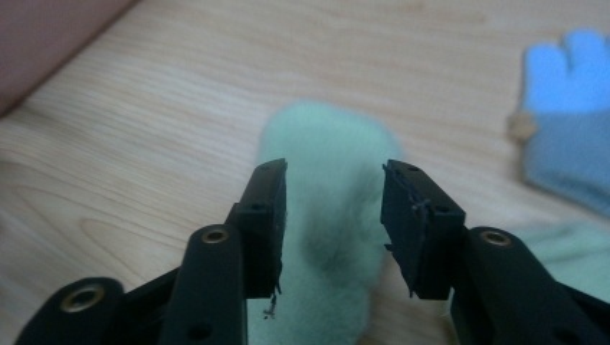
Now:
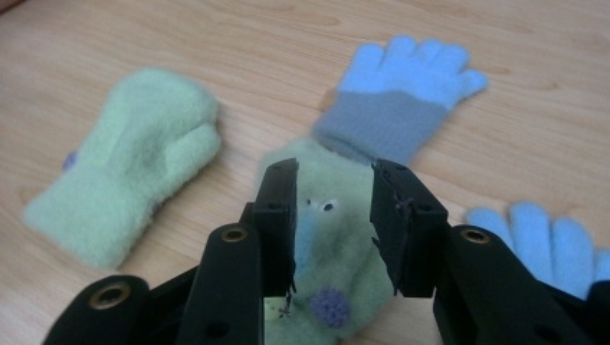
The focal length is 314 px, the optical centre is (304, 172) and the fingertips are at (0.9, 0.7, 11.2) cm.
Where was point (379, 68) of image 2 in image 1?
[569, 76]
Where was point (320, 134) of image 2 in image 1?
[550, 178]
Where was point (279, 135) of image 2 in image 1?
[471, 175]
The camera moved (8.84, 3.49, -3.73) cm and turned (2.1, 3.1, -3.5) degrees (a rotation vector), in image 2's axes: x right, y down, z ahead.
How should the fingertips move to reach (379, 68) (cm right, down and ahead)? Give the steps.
Same point in image 1: (569, 76)
Lens distortion: small
With the camera's turn undone = (569, 76) rotated by (-2.1, -3.1, 3.5) degrees = (544, 107)
Disparity in x = 544 - 379 = 165 px
Pixels from centre = 544 - 304 = 240 px
Depth = (focal length * move right - pixels from centre * move ahead) / disparity = (314 * 8.84 - 240 * (-3.73)) / 165 = (2775.76 - (-895.2)) / 165 = 3670.96 / 165 = 22.2 cm
Right of the camera = (x - centre x) * depth / focal length = (379 - 304) * 22.2 / 314 = 5.3 cm
Down from the camera = (y - centre y) * depth / focal length = (68 - 172) * 22.2 / 314 = -7.4 cm
Offset = (right, down, depth) - fingertips = (5.3, -7.4, 22.2) - (0.9, 0.7, 11.2) = (4.4, -8.1, 11.0) cm
Is that point where the fingertips would close? no
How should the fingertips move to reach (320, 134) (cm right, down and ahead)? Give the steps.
Same point in image 1: (550, 178)
Lens distortion: small
With the camera's turn undone = (550, 178) rotated by (-2.1, -3.1, 3.5) degrees = (523, 203)
Disparity in x = 523 - 320 = 203 px
Pixels from centre = 523 - 304 = 219 px
Depth = (focal length * move right - pixels from centre * move ahead) / disparity = (314 * 8.84 - 219 * (-3.73)) / 203 = (2775.76 - (-816.87)) / 203 = 3592.63 / 203 = 17.7 cm
Right of the camera = (x - centre x) * depth / focal length = (320 - 304) * 17.7 / 314 = 0.9 cm
Down from the camera = (y - centre y) * depth / focal length = (134 - 172) * 17.7 / 314 = -2.1 cm
Offset = (right, down, depth) - fingertips = (0.9, -2.1, 17.7) - (0.9, 0.7, 11.2) = (0.0, -2.8, 6.5) cm
Is that point where the fingertips would close? no
